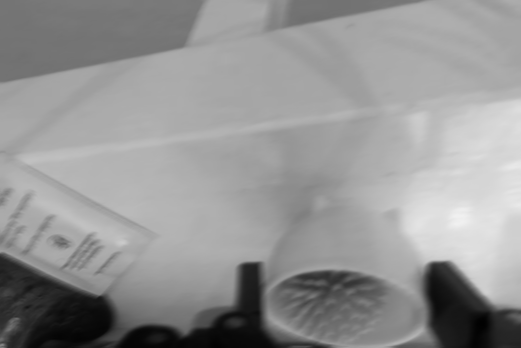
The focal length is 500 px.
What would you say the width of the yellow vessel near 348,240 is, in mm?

About 47 millimetres

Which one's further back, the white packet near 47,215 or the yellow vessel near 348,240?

The white packet

